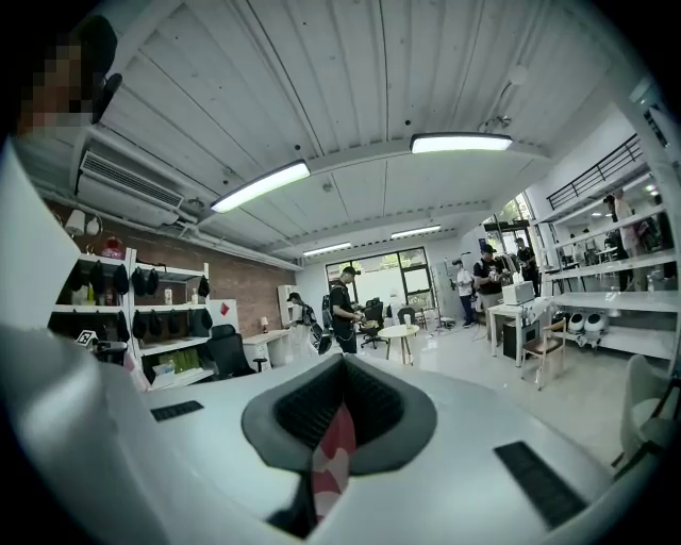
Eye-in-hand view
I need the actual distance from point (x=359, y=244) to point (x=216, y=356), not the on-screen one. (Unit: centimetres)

Roughly 481.9 centimetres.

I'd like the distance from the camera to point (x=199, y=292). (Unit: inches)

Roughly 71.3 inches.

